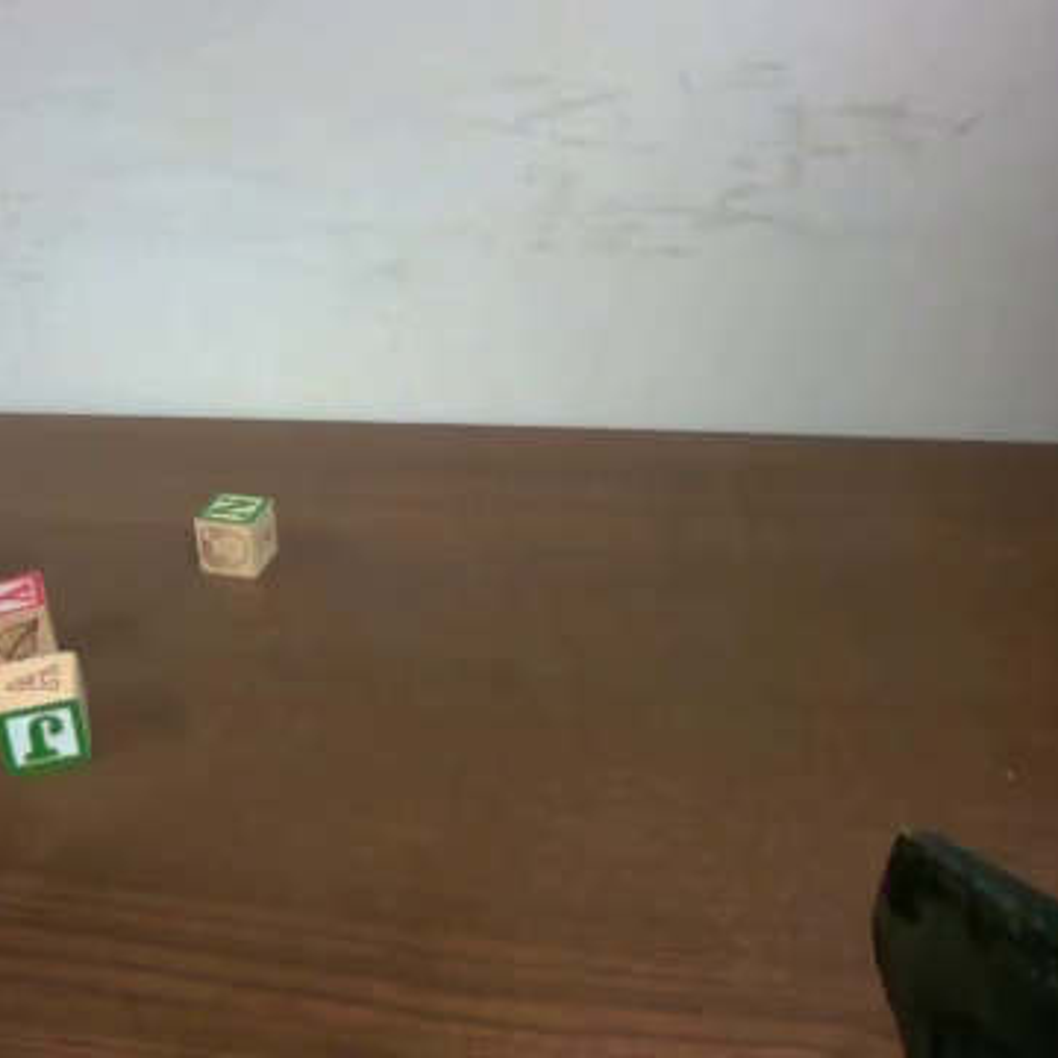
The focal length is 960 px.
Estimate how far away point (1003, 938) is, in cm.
7.5
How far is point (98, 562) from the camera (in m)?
0.487
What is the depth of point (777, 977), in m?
0.275
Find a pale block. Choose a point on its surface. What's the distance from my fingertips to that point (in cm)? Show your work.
Where the fingertips would meet: at (410, 876), depth ≈ 9.5 cm
Pale block: at (233, 527), depth ≈ 45.8 cm
Ahead = object depth - fingertip depth = 45.8 - 9.5 = 36.3 cm
Right of the fingertips ≈ -8.5 cm
Down from the fingertips ≈ -3.4 cm
Distance = √(ahead² + right² + down²) = √(36.3² + (-8.5)² + (-3.4)²) = 37.4 cm
